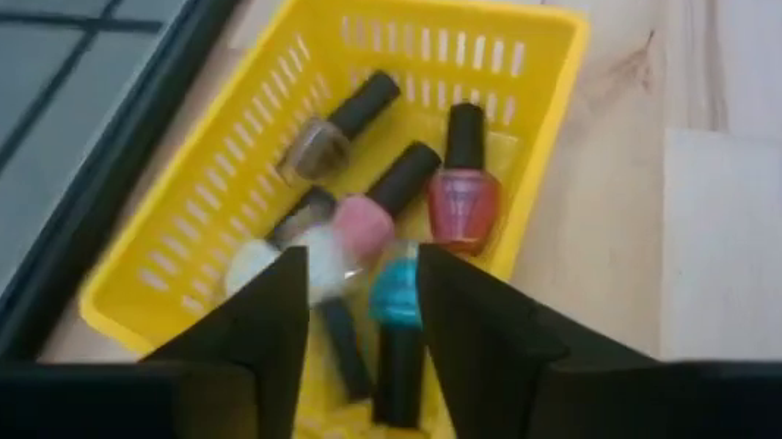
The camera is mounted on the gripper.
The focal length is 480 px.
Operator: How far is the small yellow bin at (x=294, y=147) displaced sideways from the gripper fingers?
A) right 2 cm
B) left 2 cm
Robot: B
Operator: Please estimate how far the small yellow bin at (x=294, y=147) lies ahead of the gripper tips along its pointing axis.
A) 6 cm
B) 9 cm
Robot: B
